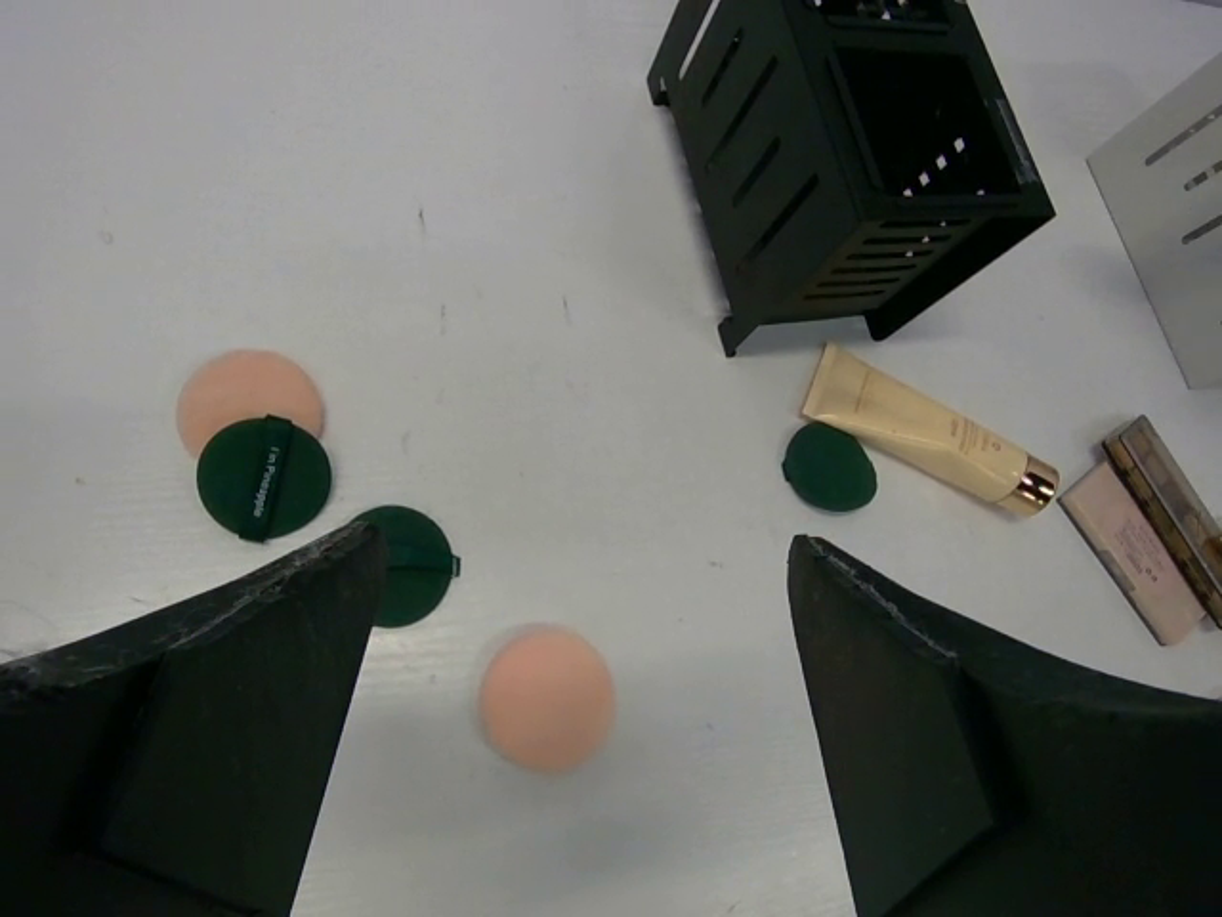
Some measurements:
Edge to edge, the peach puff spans sixty-three millimetres.
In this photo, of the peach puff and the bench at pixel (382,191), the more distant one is the bench.
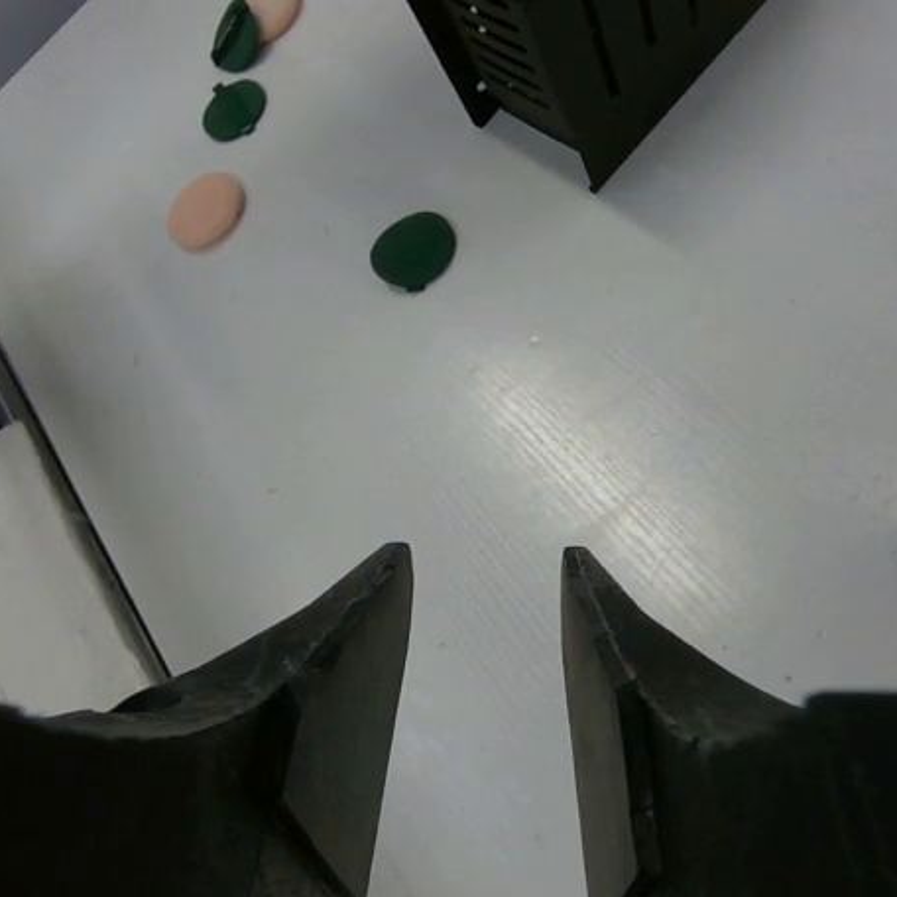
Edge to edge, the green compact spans fifty-four millimetres.
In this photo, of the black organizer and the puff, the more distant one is the puff.
